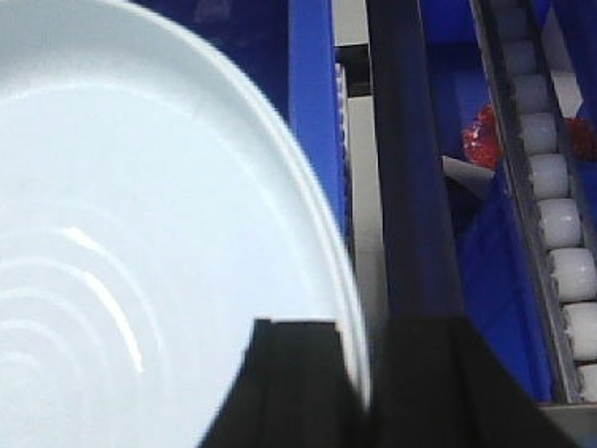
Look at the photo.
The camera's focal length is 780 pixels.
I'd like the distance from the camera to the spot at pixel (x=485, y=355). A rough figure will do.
around 10cm
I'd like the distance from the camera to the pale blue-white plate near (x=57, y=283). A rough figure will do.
around 18cm
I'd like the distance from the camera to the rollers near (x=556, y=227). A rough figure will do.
around 45cm
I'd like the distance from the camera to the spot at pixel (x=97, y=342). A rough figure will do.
around 17cm
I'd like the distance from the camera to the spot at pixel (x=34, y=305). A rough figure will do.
around 18cm
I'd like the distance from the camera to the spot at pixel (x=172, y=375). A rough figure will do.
around 17cm
